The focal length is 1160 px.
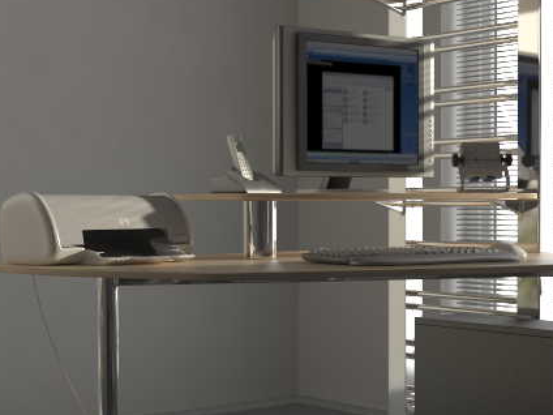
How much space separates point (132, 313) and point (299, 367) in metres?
0.93

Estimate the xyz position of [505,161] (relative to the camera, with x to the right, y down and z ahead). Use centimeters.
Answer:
(60, -12, 314)

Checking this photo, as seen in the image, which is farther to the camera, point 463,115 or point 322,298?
point 322,298

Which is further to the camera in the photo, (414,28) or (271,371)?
(271,371)

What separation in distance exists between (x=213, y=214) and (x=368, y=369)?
90 cm

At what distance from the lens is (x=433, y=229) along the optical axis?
4522mm

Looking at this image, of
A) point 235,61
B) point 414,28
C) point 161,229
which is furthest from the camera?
point 235,61

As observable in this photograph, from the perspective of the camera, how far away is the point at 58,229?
2.45 metres

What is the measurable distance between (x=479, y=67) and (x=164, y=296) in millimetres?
1515

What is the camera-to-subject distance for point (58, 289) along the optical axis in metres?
4.29

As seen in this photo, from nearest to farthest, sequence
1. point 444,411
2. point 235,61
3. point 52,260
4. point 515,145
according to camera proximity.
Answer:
point 52,260
point 444,411
point 515,145
point 235,61

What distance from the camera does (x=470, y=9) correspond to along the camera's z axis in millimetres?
4569

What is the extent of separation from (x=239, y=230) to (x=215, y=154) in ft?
1.11

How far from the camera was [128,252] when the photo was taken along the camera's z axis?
265 cm

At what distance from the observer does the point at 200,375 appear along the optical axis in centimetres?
473

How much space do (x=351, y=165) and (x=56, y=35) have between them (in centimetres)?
171

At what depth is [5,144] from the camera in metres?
4.15

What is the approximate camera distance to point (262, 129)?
496cm

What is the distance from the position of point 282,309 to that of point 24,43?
64.5 inches

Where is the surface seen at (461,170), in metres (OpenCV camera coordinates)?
(0.48, -0.10, 3.11)

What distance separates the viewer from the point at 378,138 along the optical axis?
3.08 meters

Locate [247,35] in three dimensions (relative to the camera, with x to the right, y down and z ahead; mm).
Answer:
(-126, -721, 4903)

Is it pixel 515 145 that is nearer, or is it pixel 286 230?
pixel 515 145
